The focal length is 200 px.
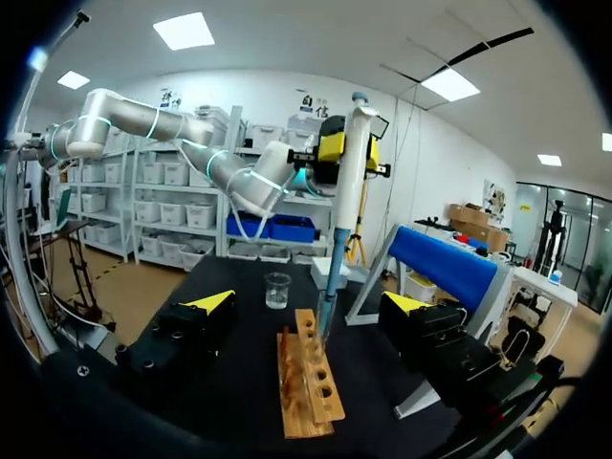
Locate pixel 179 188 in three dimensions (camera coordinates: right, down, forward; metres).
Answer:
(-1.305, -0.345, 1.688)

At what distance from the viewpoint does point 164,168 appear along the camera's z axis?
1.69 m

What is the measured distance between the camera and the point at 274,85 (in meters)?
2.10

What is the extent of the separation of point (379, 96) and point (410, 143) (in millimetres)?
836

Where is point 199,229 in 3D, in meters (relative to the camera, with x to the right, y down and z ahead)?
(-1.106, 0.064, 1.801)

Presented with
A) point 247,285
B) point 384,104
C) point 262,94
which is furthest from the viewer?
point 384,104

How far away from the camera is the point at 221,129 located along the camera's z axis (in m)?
1.82

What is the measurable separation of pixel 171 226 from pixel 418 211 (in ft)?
10.69

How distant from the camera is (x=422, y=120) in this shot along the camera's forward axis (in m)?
2.50

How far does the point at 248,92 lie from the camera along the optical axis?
2065mm

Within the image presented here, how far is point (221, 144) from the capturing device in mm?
1936

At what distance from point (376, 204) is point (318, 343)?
8.415 feet

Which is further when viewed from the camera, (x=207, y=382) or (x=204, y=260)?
(x=204, y=260)

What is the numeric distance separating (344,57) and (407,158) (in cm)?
164.0

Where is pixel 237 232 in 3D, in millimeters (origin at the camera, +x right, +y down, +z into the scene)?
(-686, 88, 1824)

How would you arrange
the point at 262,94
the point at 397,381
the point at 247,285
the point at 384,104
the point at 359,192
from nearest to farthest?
the point at 359,192 < the point at 397,381 < the point at 247,285 < the point at 262,94 < the point at 384,104

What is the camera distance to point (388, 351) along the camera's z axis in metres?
0.36

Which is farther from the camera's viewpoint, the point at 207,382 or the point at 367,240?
the point at 367,240

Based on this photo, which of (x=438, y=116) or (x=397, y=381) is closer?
(x=397, y=381)

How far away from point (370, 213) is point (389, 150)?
924 millimetres

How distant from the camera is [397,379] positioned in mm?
273

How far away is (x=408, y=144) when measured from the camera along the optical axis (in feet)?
8.33

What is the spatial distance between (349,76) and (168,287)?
3.21 m
